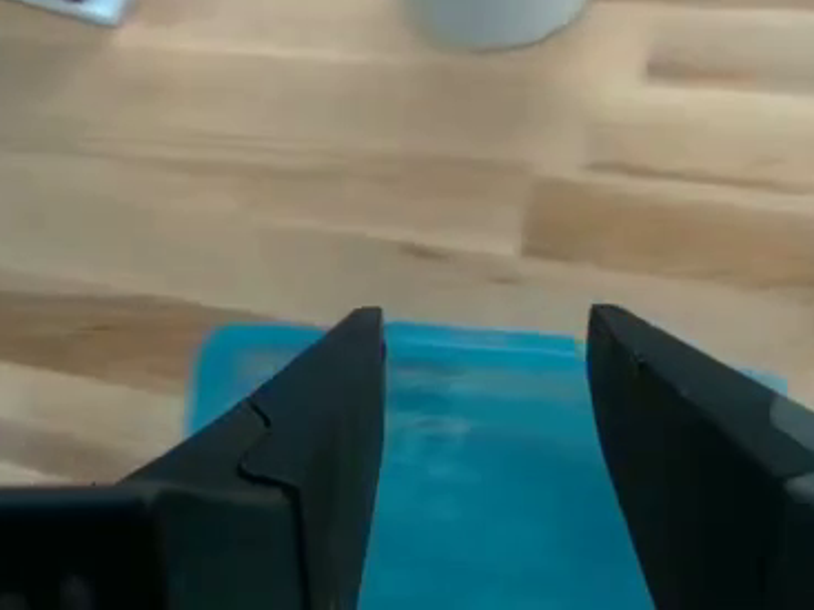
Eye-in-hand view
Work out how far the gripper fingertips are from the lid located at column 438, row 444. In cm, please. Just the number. 20.0
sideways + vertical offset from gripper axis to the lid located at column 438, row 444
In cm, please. 0.7 left and 13.5 down
